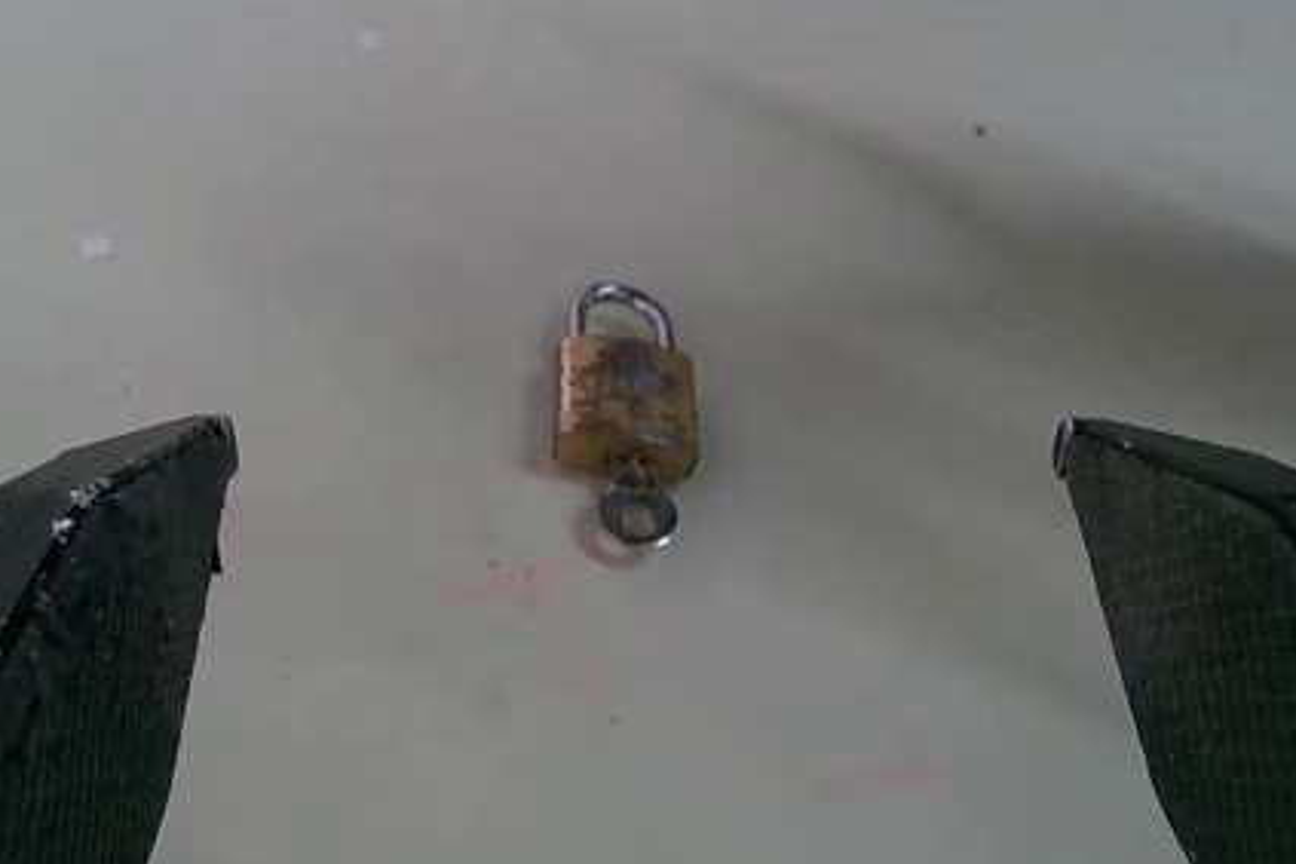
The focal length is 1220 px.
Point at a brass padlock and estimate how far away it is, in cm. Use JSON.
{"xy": [629, 415], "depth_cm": 18.7}
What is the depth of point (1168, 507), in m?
0.09
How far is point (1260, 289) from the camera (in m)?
0.26
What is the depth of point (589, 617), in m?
0.17
